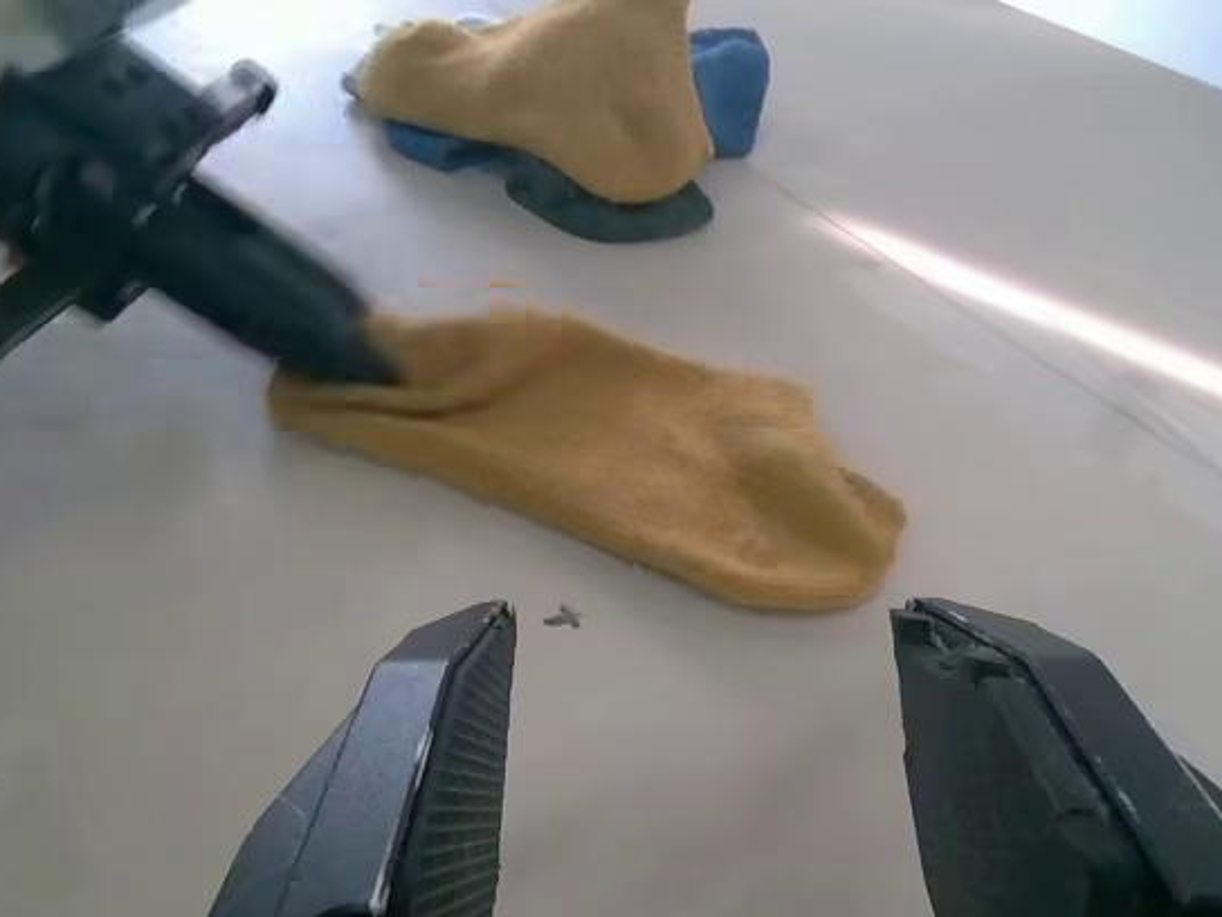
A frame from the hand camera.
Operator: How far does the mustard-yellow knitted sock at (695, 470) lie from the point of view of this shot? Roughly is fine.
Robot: 24 centimeters
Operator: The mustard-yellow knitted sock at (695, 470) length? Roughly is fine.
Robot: 15 centimeters
